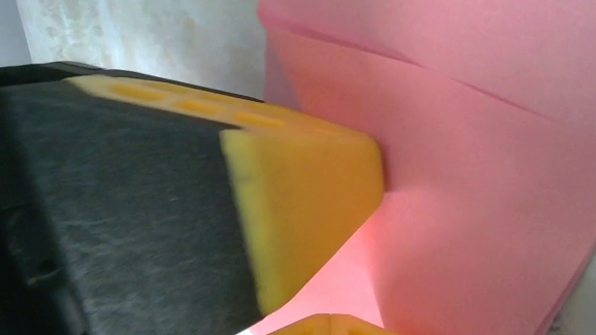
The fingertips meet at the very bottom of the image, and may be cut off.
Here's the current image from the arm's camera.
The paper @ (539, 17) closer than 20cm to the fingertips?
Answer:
Yes
